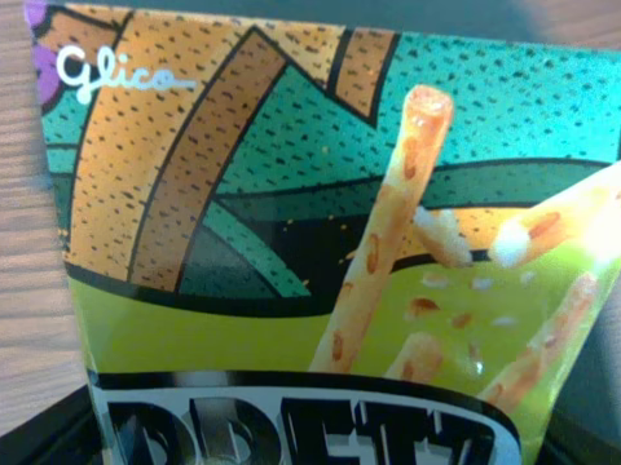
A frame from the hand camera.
What's the camera's distance to point (387, 433) in millimeters? 61 mm
Point (12, 255) and point (246, 376): which one is nearer to the camera? point (246, 376)
Let me know the depth of point (164, 377). Measure in millimeters. 60 mm
How far is it from point (194, 430) over to point (415, 145) in millimeters? 51 mm
So how far is point (338, 439) from point (246, 376) in millimeters? 16 mm
Tell me the distance between the camera and point (338, 439). Measure in millimeters. 61 mm
Along the viewing direction, how far away is point (415, 145) in millimeters? 54 mm
how far away is point (164, 377) from point (12, 255)
Measure in millimeters. 207 mm
